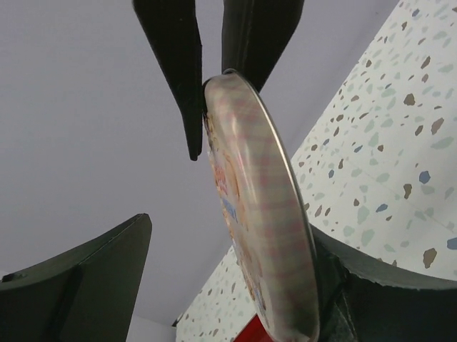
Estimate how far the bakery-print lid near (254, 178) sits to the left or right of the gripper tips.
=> Right: 1.5 cm.
